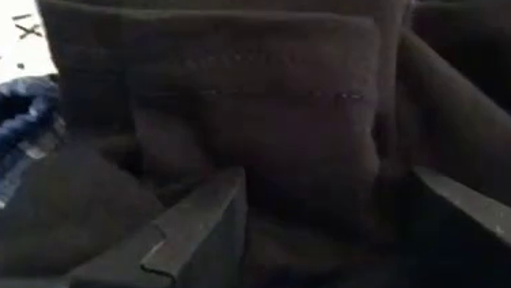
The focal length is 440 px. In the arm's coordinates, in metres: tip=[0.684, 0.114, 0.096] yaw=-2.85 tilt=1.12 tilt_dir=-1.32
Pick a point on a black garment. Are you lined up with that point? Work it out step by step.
Black garment: pixel (258, 76)
Spot straight below the gripper: (327, 192)
Offset right in the image ≈ -0.018 m
Offset up in the image ≈ 0.017 m
Image right, in the arm's axes = (cos(yaw), sin(yaw)) = (cos(-2.85), sin(-2.85)) = (-0.958, -0.287)
Image up, in the arm's axes = (-sin(yaw), cos(yaw)) = (0.287, -0.958)
Move = offset right × image right + offset up × image up = -0.018 × (-0.958, -0.287) + 0.017 × (0.287, -0.958) = (0.022, -0.011) m
Goal = tip + move = (0.684, 0.114) + (0.022, -0.011) = (0.706, 0.103) m
Distance to move = √(0.022² + (-0.011)²) = 0.025 m
Lined up (within 0.02 m)? 0.025 ≥ 0.02, so no
